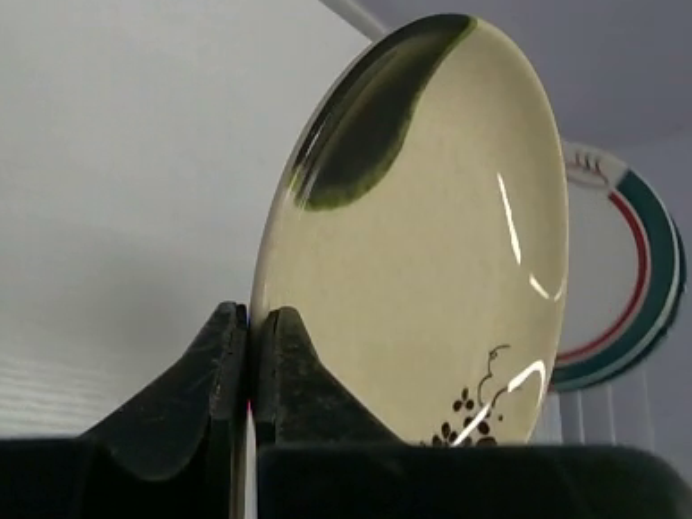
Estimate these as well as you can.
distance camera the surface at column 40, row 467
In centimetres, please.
3.3
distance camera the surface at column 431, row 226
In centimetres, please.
19.1
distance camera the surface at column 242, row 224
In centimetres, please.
45.0
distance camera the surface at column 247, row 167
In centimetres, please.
46.3
